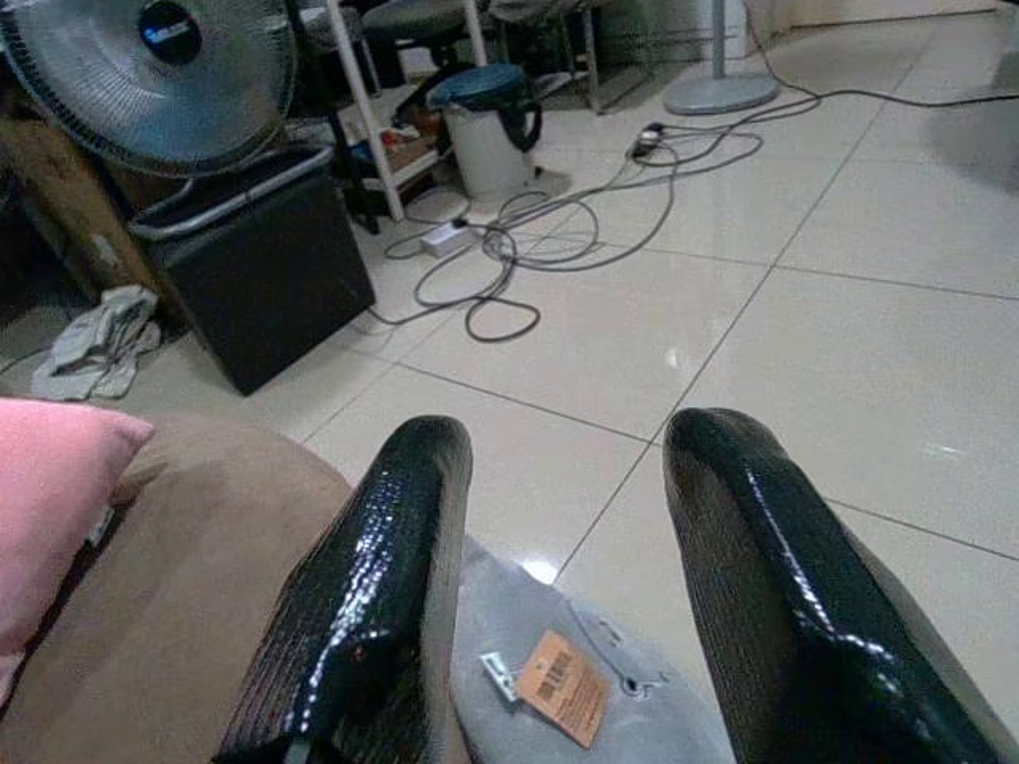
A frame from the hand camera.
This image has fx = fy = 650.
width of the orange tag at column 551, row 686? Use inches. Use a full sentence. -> The real-world width of the orange tag at column 551, row 686 is close to 1.9 inches.
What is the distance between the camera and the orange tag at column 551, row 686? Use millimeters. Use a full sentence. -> The distance between the lens and the orange tag at column 551, row 686 is 351 millimeters.
